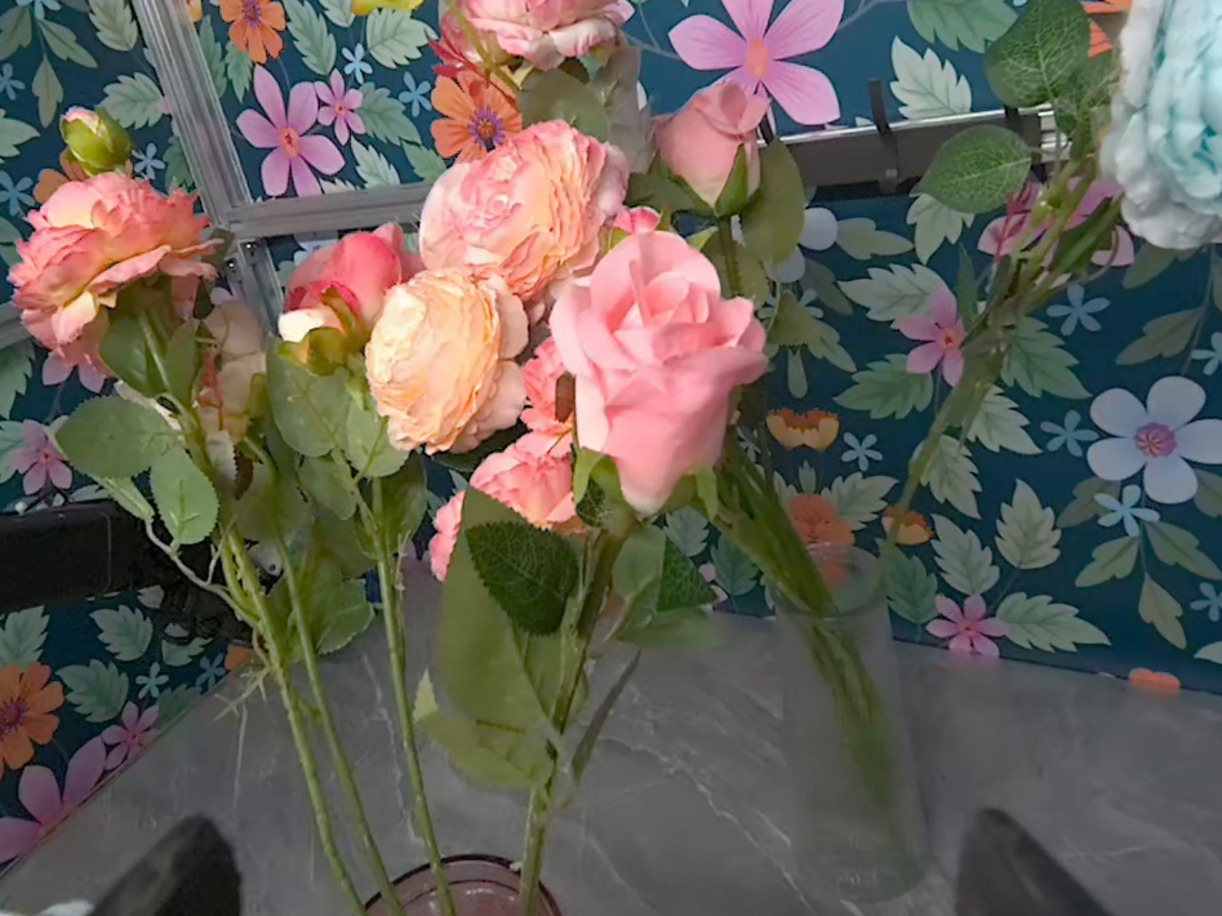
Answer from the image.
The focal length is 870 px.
Q1. Give the depth of the pink rose at <661, 345> relative to the camera. Give it in meters.
A1. Around 0.201 m

Q2. What's the grasp width for the pink rose at <661, 345>, in meters?
A2. Around 0.049 m

